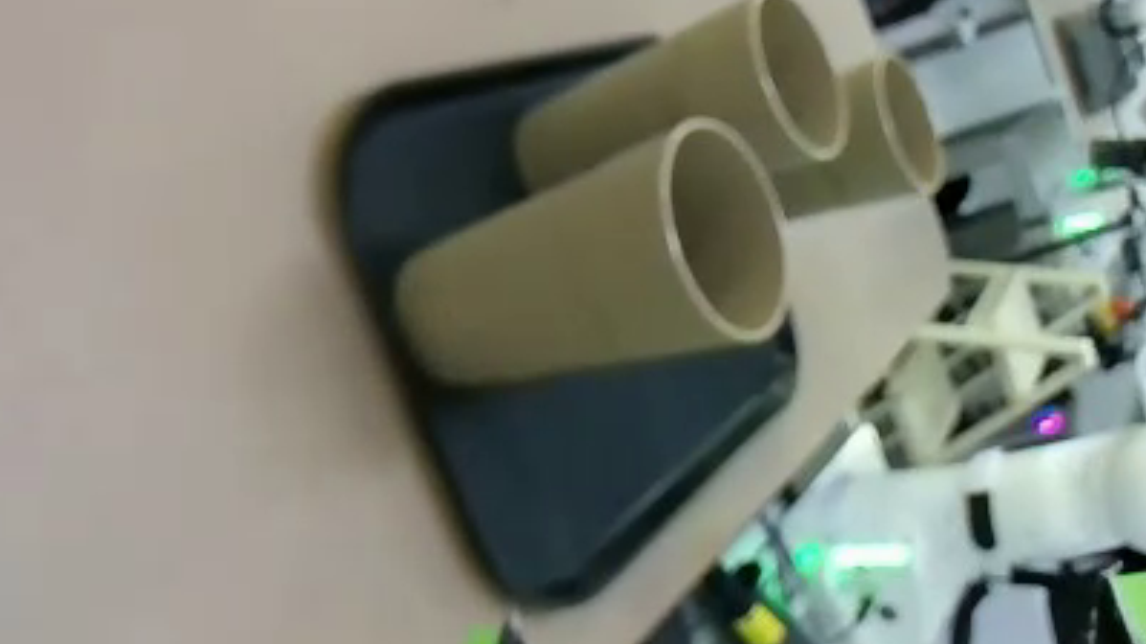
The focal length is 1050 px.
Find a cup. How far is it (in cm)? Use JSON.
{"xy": [647, 257], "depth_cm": 36.7}
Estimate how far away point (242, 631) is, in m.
0.344
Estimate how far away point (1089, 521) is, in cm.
89.0
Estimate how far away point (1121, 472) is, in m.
0.866
